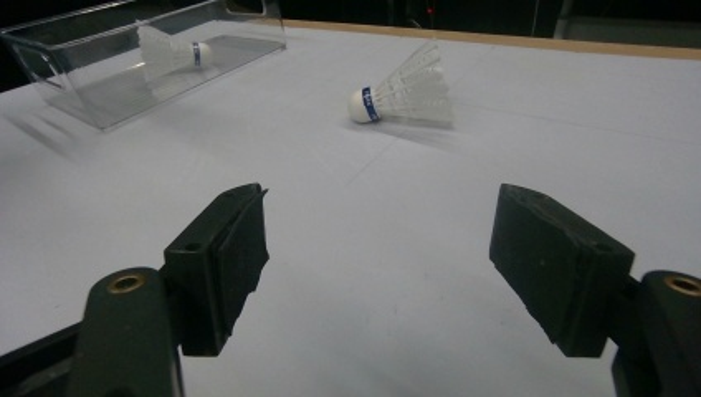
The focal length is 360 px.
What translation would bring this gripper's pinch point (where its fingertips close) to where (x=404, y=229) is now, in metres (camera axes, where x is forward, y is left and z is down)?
(0.080, -0.020, 0.010)

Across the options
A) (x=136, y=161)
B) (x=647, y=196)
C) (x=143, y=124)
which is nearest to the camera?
(x=647, y=196)

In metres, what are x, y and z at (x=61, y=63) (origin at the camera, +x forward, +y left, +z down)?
(0.289, 0.233, -0.109)

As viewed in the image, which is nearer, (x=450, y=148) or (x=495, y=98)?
(x=450, y=148)

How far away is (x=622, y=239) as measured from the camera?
17.0 cm

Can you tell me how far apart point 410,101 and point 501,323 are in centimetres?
16.4

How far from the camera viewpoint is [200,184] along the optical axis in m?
0.249

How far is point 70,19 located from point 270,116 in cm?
28.1

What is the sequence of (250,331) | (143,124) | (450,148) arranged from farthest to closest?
(143,124) → (450,148) → (250,331)

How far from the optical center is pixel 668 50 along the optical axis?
1.145 feet

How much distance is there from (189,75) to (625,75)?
1.352 feet

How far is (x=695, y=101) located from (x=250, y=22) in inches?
16.35

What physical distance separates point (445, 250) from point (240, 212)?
0.123 m

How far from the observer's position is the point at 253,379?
14.0 centimetres

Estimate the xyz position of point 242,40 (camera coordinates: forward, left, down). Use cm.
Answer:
(41.5, 12.5, -18.3)

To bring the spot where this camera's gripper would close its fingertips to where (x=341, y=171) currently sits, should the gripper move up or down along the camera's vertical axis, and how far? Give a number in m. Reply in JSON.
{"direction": "up", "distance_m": 0.025}

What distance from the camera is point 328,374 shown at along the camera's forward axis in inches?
5.42

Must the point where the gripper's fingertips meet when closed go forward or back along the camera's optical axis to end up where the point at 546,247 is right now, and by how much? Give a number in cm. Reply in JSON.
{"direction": "back", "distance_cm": 3.3}

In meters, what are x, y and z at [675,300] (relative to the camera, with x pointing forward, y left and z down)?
(0.061, -0.056, 0.017)

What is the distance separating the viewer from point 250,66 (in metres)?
0.424

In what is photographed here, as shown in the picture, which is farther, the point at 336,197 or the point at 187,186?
the point at 187,186

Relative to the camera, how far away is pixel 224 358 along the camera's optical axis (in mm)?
148

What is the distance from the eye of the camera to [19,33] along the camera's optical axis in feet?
1.194

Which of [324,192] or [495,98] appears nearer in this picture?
[324,192]

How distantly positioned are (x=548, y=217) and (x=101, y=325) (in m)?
0.088

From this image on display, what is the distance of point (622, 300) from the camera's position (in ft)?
0.226

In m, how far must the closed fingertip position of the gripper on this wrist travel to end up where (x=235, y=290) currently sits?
0.050
